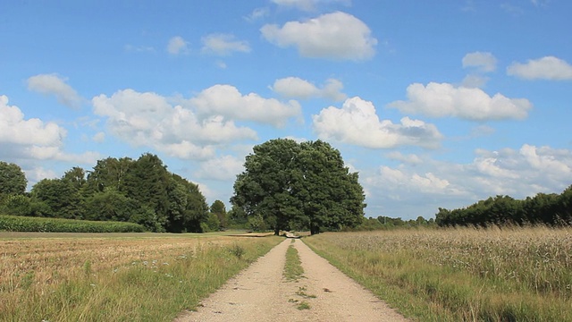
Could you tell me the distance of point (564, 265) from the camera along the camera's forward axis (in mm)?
10461

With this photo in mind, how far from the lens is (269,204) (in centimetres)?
6838

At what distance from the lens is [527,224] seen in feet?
56.5

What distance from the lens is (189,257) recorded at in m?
17.3

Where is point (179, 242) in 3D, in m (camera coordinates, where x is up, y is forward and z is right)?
(-8.08, 41.31, -10.55)

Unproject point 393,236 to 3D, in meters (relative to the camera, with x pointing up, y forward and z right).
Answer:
(-4.80, 26.58, 6.85)

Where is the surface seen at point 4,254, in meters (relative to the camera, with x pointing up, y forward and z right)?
(-4.33, 19.39, -13.04)

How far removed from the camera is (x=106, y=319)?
271 inches

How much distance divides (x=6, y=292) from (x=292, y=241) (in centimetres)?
5468

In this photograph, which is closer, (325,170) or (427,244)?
(427,244)

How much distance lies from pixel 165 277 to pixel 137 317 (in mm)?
4445

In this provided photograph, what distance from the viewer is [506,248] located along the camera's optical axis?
13008mm

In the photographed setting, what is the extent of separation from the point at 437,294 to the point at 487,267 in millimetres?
2586

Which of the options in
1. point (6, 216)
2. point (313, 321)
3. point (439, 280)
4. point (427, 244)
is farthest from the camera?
point (6, 216)

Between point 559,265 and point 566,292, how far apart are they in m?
1.31

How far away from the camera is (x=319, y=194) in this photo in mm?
68500

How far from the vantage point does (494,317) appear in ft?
26.7

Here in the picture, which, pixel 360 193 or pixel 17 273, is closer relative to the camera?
pixel 17 273

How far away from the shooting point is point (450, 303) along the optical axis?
10.1 metres

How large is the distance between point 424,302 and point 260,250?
2204cm

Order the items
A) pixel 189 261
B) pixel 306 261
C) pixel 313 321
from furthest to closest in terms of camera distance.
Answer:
pixel 306 261, pixel 189 261, pixel 313 321

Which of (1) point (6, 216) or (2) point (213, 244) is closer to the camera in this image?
(2) point (213, 244)

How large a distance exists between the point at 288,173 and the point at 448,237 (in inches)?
2081
